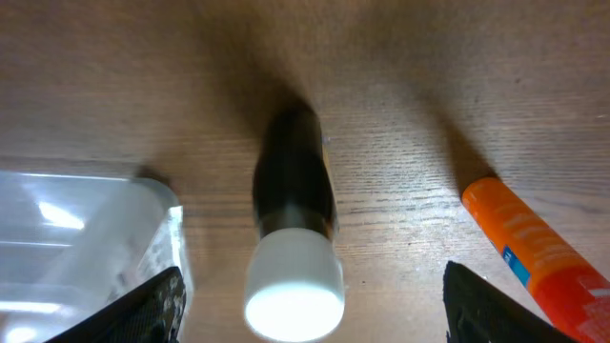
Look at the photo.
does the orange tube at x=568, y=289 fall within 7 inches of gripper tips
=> yes
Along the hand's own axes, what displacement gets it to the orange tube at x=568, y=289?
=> 4.3 inches right; 1.0 inches down; 0.9 inches forward
